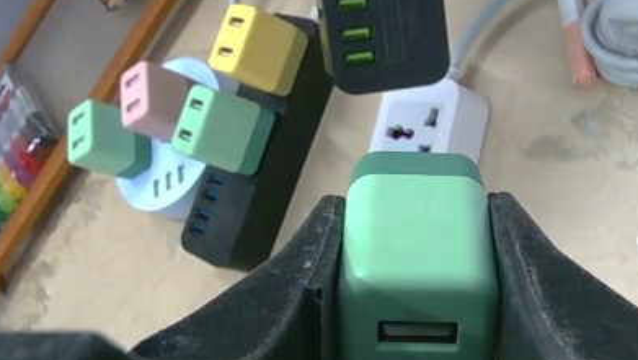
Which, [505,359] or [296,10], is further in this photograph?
[296,10]

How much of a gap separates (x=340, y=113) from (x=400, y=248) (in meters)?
0.33

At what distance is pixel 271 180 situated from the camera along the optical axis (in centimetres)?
43.3

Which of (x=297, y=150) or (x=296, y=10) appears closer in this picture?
(x=297, y=150)

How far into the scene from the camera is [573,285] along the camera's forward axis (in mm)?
91

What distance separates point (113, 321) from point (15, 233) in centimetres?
12.9

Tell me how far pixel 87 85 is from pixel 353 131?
280 mm

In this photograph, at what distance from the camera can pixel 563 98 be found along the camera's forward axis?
0.34 meters

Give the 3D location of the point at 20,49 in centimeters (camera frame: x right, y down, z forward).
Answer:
(-27.1, -12.1, 69.1)

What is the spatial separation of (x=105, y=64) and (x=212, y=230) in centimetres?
22.9

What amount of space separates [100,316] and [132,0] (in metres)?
0.25

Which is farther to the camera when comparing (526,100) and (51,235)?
(51,235)

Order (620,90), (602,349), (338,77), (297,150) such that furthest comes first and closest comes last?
(297,150), (620,90), (338,77), (602,349)

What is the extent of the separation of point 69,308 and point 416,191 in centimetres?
50.0

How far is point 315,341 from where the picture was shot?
91 mm

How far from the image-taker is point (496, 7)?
36.9 centimetres

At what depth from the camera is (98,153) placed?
0.47 metres

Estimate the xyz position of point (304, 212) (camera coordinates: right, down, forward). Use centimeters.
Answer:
(-0.7, 1.9, 43.7)

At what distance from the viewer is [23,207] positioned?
0.60m

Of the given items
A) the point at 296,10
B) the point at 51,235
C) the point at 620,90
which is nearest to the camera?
the point at 620,90

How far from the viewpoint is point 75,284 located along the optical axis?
1.888 feet

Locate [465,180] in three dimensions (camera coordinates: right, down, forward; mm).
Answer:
(27, 0, 126)

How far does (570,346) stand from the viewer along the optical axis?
7.0cm
